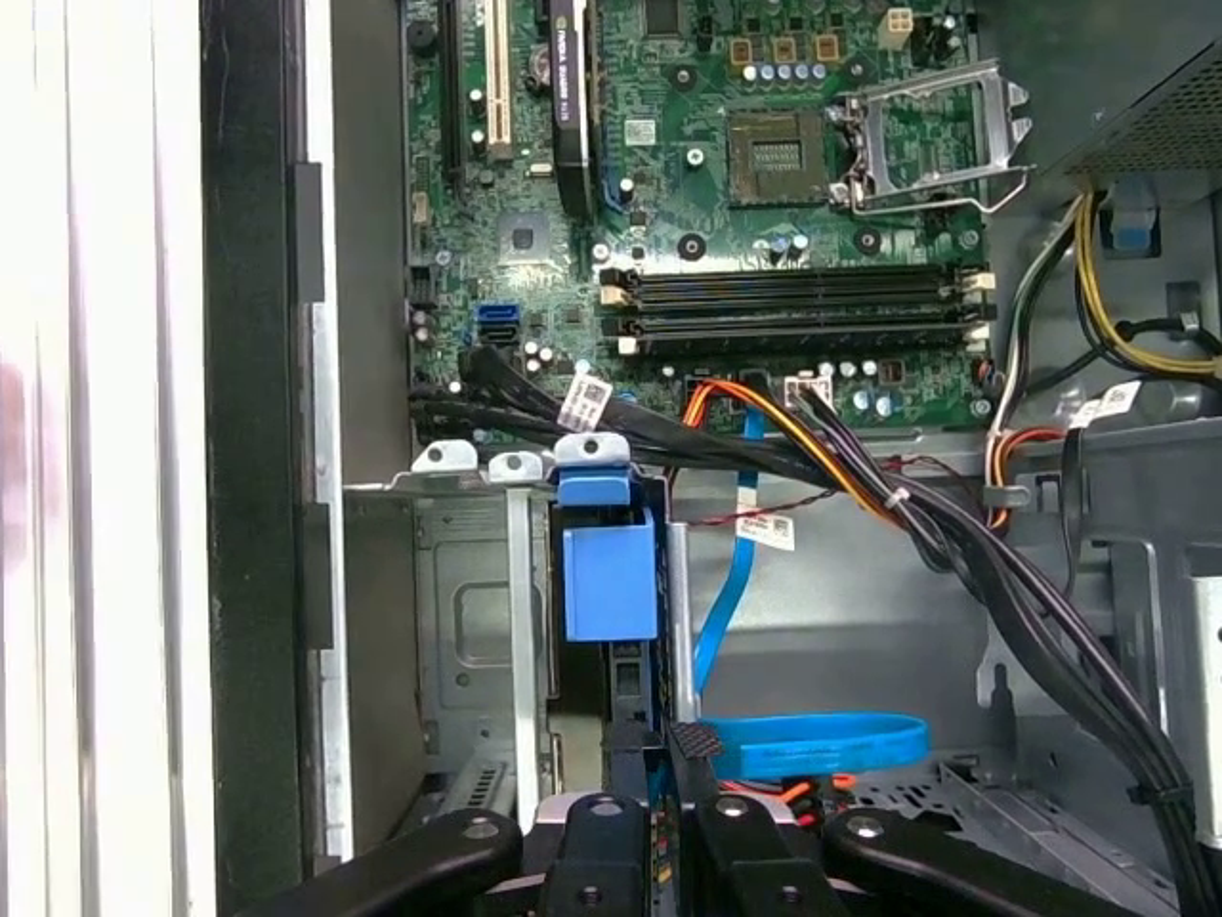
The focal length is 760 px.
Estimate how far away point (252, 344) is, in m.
0.161
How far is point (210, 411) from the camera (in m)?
0.161
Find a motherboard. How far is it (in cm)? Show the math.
Position in the image: (634, 214)
Opposite edges: (409, 213), (980, 213)
Size in pixels = 980 - 409 = 571 px
Real size ~ 24.2 cm
Depth = focal length * real size / size in pixels = 760 * 24.2 / 571 = 32.2 cm
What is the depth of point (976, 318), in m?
0.301
